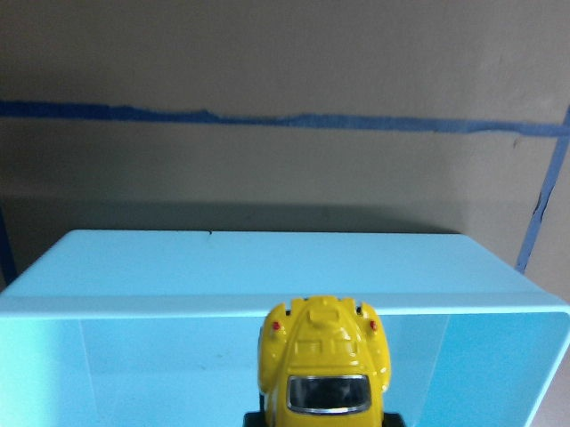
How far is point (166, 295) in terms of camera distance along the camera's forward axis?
0.706 ft

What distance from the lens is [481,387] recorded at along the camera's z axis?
314 mm

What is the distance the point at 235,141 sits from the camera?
0.896 feet

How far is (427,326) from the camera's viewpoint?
35.6 cm

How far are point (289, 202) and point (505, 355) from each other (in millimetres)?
185

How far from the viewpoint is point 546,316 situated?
9.87 inches

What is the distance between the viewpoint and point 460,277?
254 millimetres

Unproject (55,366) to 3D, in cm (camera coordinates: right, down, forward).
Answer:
(-15.8, 10.6, 28.1)

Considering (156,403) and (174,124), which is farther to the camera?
(156,403)

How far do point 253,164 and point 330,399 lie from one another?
0.186 m

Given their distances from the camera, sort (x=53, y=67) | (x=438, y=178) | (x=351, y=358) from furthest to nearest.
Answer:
(x=438, y=178), (x=53, y=67), (x=351, y=358)

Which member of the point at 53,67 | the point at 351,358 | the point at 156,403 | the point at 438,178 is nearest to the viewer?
the point at 351,358

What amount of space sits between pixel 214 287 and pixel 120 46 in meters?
0.152

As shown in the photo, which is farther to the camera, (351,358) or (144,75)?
(144,75)

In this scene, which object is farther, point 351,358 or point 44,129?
point 44,129

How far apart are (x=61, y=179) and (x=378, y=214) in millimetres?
222

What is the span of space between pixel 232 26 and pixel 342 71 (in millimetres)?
73

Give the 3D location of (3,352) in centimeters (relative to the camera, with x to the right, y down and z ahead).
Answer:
(-15.2, 7.6, 22.1)

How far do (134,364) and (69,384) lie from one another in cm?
5.0

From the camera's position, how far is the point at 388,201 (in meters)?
0.304

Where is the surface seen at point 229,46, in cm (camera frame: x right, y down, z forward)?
(-3.4, -10.0, 24.9)

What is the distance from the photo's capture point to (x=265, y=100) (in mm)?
265

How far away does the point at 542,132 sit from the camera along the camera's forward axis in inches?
11.65
